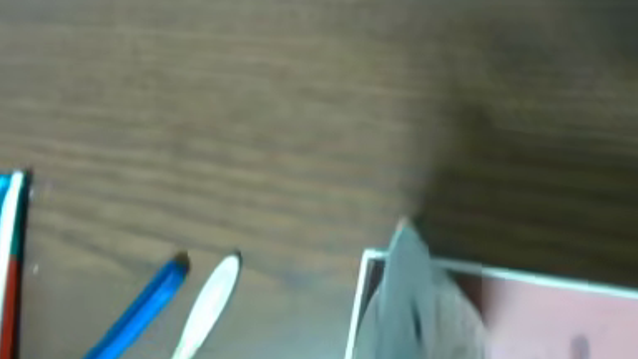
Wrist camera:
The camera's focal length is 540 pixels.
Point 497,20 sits 27.6cm from the camera.
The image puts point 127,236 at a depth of 30.8cm.
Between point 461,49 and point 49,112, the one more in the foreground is point 461,49.
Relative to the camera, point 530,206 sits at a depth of 25.7cm.
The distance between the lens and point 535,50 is 26.9cm.
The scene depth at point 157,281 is 29.3cm.
